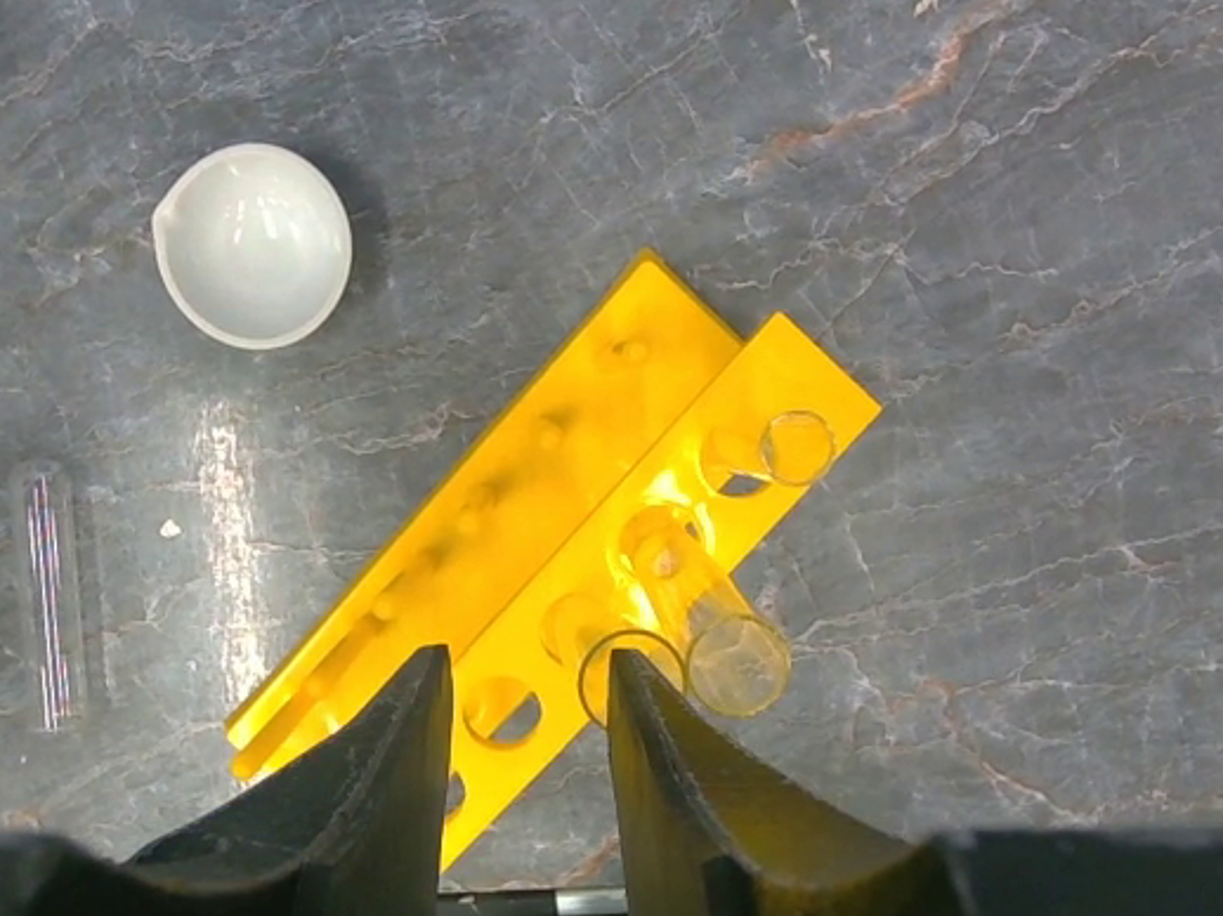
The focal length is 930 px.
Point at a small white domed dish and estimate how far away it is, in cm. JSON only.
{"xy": [249, 230], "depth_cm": 31.0}
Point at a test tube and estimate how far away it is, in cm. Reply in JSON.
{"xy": [38, 487], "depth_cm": 33.8}
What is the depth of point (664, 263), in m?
0.323
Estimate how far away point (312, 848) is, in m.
0.073
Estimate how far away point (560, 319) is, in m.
0.328
